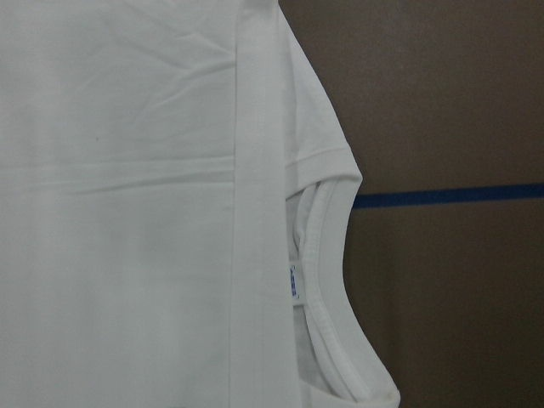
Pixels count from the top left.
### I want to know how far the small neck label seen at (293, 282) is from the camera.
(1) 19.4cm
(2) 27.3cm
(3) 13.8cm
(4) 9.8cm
2

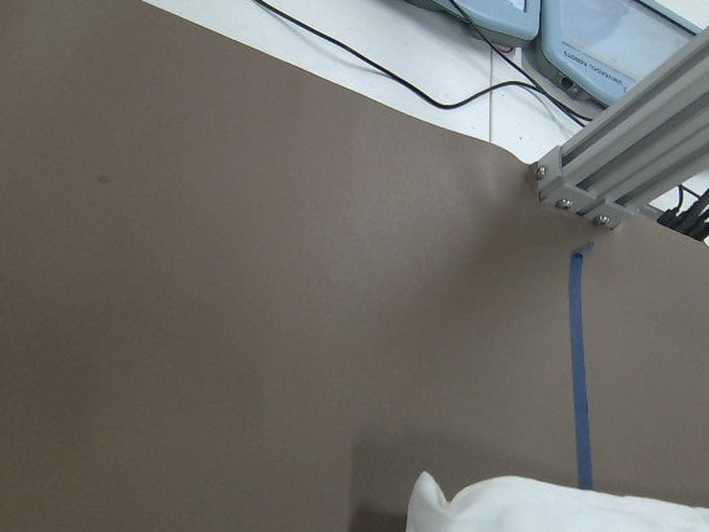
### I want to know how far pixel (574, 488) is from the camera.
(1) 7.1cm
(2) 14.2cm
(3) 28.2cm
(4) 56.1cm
3

